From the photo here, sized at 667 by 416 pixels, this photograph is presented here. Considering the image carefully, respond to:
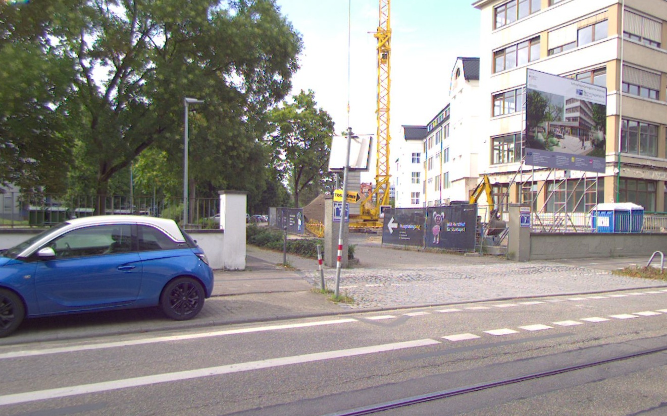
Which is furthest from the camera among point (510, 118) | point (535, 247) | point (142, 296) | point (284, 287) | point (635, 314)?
point (510, 118)

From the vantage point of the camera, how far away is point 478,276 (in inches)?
512

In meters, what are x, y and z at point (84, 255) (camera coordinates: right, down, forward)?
(-3.33, 0.62, 6.68)

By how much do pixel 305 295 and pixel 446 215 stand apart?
13153 mm

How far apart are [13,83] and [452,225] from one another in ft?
52.8

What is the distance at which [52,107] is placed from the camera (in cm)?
1556

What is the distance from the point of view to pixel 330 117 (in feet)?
146

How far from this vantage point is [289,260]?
14.0 meters

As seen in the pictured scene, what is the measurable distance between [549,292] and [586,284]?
2.27 m

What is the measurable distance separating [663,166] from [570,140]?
25145 millimetres

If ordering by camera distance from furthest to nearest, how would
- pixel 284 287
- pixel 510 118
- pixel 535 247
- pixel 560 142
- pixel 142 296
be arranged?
pixel 510 118
pixel 560 142
pixel 535 247
pixel 284 287
pixel 142 296

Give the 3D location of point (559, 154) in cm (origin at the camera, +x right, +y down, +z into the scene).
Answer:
(894, -204, 1960)

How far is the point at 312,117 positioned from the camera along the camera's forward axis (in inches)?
1732

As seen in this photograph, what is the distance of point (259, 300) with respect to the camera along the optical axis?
28.4ft

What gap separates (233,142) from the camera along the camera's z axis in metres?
18.2

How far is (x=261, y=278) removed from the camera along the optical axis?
10946 mm

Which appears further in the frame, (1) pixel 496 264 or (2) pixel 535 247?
(2) pixel 535 247

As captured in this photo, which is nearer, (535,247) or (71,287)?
(71,287)

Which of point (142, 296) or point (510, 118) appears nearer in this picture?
point (142, 296)

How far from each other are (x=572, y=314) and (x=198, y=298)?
18.8ft

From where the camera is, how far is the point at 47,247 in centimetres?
652

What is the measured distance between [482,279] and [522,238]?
19.4ft

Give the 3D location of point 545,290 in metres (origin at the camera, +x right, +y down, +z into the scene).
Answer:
(4.70, 1.77, 10.98)
